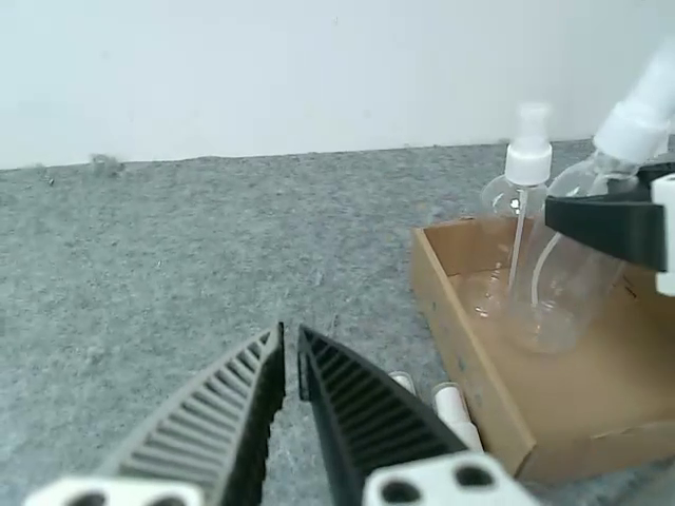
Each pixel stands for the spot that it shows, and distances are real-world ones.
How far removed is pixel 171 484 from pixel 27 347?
0.311 meters

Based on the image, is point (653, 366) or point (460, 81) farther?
point (460, 81)

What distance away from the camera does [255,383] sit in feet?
0.332

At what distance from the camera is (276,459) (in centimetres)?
26.0

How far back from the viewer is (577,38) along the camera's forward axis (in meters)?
0.450

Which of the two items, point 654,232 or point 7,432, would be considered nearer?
point 654,232

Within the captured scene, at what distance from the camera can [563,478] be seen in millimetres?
242

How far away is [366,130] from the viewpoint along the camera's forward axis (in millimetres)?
495

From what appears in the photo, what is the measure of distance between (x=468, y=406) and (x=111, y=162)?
41.2cm

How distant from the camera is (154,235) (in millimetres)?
406

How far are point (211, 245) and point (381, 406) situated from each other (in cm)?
32.2

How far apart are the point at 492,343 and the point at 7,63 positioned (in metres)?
0.473

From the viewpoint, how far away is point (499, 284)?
13.44 inches

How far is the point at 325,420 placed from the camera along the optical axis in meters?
0.100

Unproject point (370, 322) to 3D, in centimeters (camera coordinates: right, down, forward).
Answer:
(2.4, 4.6, 32.9)

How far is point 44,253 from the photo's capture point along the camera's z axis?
393 mm

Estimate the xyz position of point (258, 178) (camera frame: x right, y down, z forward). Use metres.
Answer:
(-0.076, -0.076, 0.470)

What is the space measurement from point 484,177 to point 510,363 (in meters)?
0.222

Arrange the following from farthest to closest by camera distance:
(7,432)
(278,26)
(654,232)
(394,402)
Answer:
1. (278,26)
2. (7,432)
3. (654,232)
4. (394,402)

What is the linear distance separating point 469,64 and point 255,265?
0.929 ft

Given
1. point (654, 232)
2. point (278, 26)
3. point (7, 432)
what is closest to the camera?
point (654, 232)

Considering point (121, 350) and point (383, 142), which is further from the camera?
point (383, 142)

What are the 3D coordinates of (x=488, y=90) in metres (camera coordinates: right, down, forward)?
(0.152, -0.165, 0.477)
